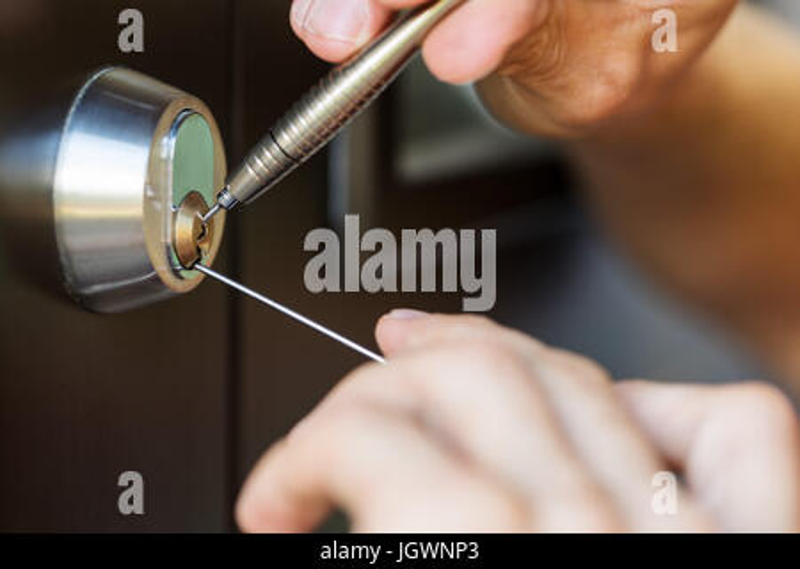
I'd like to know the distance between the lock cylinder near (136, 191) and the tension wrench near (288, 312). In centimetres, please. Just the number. 6
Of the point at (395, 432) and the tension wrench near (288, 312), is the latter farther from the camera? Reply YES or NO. YES
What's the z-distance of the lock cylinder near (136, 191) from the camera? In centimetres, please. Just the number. 36
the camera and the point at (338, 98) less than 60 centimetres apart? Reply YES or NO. YES
